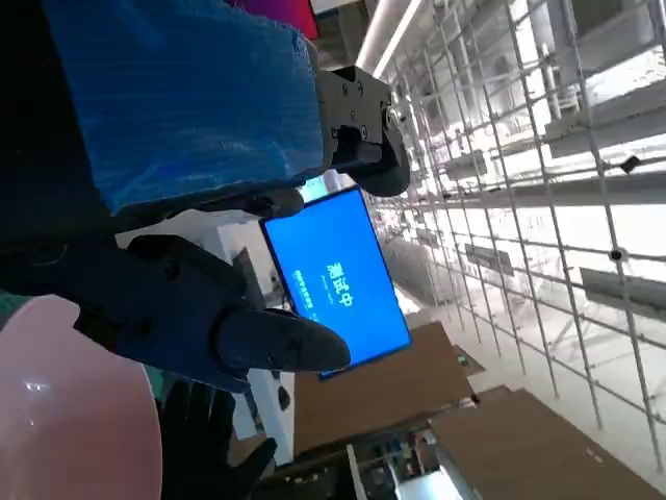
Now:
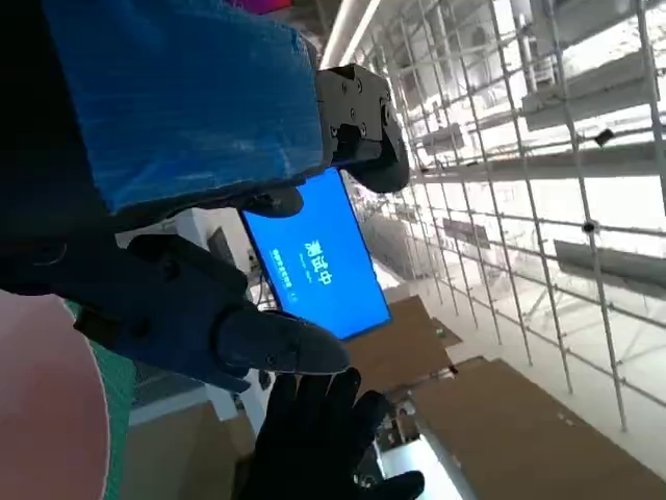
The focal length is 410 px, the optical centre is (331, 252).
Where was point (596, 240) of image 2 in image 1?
[625, 268]
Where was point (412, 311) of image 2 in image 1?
[433, 337]
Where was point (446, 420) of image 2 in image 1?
[468, 451]
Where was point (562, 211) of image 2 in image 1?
[588, 238]
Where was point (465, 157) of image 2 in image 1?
[488, 183]
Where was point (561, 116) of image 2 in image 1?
[585, 143]
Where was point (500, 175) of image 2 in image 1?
[523, 201]
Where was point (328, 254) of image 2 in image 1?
[349, 276]
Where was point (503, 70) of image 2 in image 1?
[526, 98]
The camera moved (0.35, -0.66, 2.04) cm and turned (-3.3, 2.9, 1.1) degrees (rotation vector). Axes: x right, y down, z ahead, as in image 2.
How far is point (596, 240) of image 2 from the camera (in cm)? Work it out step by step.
Match in image 1: (625, 268)
Lens distortion: small
With the camera's turn undone = (625, 268) rotated by (3.3, -2.9, -1.1) degrees = (595, 239)
Disparity in x = 595 - 596 = -1 px, too small to triangulate
Depth by eye ~ 307.2 cm
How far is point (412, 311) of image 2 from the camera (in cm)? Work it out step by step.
Match in image 1: (433, 337)
Lens distortion: small
With the camera's turn undone = (433, 337) rotated by (3.3, -2.9, -1.1) degrees = (412, 310)
Disparity in y = 310 - 311 = -1 px, too small to triangulate
Depth by eye ~ 406.4 cm
